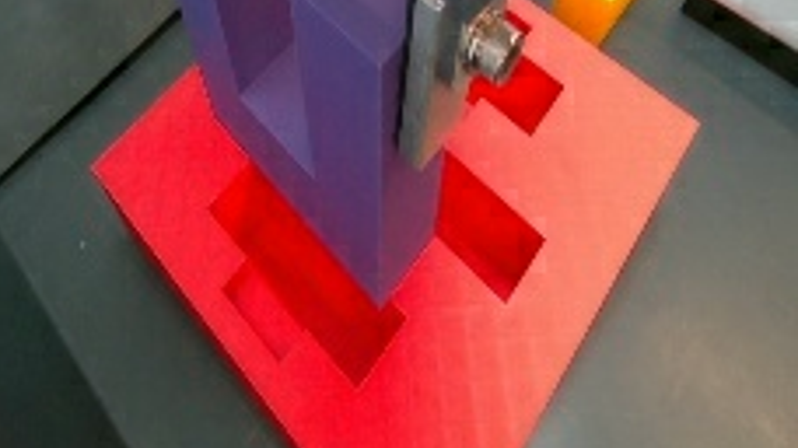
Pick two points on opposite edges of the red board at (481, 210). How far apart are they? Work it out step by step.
Actual size ≈ 23.6 cm
Opposite edges: (252, 385), (645, 86)
Size in the image = sqrt((645 - 252)^2 + (385 - 86)^2) = 494 px
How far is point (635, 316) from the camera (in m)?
0.30
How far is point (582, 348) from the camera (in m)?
0.29
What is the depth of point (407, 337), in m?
0.25
